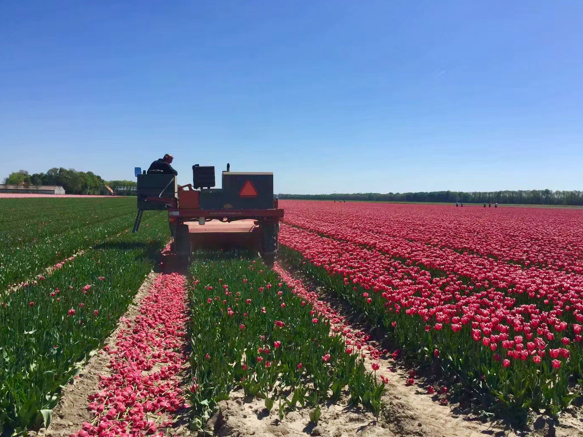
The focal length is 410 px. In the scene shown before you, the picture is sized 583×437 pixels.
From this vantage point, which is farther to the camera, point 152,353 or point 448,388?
point 152,353

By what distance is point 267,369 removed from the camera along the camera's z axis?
4693mm

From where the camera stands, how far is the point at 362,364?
468 cm

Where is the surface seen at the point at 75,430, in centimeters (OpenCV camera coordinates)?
(-199, 195, 381)

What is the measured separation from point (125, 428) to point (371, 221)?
2413 centimetres

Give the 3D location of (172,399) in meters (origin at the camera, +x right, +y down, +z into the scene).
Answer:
(-1.28, 1.96, 4.46)

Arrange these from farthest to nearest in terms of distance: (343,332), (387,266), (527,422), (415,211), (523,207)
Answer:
(523,207)
(415,211)
(387,266)
(343,332)
(527,422)

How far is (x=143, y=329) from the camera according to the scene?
22.3ft

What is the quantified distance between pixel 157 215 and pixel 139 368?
30.7m

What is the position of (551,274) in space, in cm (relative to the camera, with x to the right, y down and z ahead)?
(576, 125, 915)

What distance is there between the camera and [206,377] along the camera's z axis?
4561 millimetres

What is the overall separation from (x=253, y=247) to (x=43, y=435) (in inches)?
421

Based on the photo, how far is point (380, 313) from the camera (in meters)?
7.00

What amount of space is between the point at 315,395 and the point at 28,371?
9.16 feet

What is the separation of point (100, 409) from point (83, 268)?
20.0 feet

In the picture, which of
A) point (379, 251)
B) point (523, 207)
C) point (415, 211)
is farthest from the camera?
point (523, 207)

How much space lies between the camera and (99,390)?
4648 millimetres

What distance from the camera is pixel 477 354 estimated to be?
15.2ft

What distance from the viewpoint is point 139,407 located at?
4260 millimetres

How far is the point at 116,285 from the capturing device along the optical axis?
8143 millimetres

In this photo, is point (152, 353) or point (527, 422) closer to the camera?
point (527, 422)

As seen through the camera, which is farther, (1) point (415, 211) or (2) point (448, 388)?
(1) point (415, 211)

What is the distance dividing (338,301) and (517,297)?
3486 millimetres
